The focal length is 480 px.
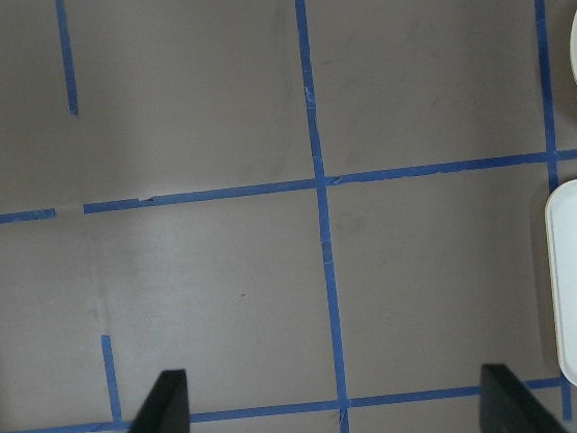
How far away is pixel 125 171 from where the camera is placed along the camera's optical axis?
504 millimetres

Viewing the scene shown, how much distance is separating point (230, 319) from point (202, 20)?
31.2 centimetres

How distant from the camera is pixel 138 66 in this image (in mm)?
493

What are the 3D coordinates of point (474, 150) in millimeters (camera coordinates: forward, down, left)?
(488, -67, -190)

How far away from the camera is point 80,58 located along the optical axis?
1.622 ft

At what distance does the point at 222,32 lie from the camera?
19.13 inches

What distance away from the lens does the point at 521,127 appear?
0.483 metres

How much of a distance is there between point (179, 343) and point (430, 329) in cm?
26.7

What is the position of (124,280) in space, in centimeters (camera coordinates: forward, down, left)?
(51.7, 6.8, 17.4)

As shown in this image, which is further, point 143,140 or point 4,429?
point 4,429

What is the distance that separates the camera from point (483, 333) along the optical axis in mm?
507

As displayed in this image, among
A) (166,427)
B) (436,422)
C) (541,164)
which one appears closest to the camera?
(166,427)

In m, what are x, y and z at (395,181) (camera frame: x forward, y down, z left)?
(0.494, -0.036, -0.110)

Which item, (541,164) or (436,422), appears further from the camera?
(436,422)

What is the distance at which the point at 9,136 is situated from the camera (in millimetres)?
506

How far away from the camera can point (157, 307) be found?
0.519 m

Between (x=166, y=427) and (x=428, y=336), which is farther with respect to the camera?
(x=428, y=336)

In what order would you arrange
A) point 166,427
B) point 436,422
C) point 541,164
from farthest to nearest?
point 436,422
point 541,164
point 166,427

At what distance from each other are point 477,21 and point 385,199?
0.200 m

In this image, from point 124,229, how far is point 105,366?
15.2 cm

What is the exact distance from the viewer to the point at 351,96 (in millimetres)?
487

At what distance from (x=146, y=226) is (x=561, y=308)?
1.449 feet

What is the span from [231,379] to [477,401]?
0.263 metres
